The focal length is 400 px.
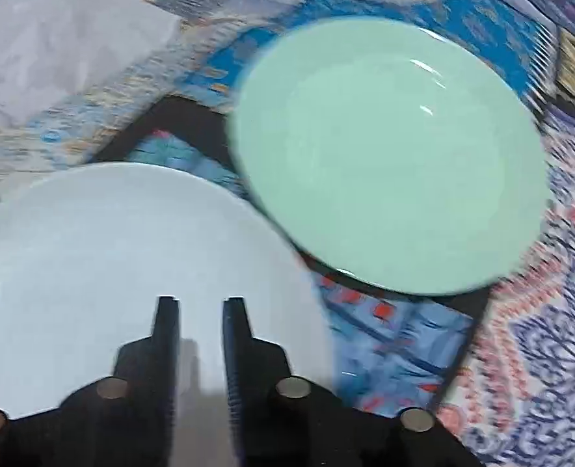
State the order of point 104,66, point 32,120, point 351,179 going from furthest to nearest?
point 104,66, point 32,120, point 351,179

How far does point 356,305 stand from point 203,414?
8.0 centimetres

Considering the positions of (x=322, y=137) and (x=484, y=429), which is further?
(x=322, y=137)

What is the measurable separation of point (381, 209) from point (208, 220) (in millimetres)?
87

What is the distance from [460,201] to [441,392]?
98 mm

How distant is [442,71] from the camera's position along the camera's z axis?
237 millimetres

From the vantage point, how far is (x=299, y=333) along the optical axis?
144 mm

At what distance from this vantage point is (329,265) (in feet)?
0.562

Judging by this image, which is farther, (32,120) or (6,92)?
(6,92)

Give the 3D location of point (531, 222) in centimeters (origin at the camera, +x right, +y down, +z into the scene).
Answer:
(13.1, -0.4, 18.5)

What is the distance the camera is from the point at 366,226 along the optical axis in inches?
7.52

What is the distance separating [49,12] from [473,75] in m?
0.581

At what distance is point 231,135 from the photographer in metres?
0.216

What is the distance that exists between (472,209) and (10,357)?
0.235 meters

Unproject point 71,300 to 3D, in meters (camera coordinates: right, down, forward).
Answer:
(-0.093, 0.031, 0.156)

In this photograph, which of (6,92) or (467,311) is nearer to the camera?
(467,311)

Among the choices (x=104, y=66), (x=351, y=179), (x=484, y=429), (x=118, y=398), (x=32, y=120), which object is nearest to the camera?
(x=118, y=398)

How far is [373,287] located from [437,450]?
117 millimetres

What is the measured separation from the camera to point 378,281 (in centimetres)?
17.0

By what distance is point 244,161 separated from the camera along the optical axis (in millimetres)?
192

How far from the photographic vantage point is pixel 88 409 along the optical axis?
0.065 metres

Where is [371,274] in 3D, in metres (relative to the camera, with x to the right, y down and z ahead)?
(0.037, 0.018, 0.172)

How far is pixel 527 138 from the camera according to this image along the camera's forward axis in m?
0.209
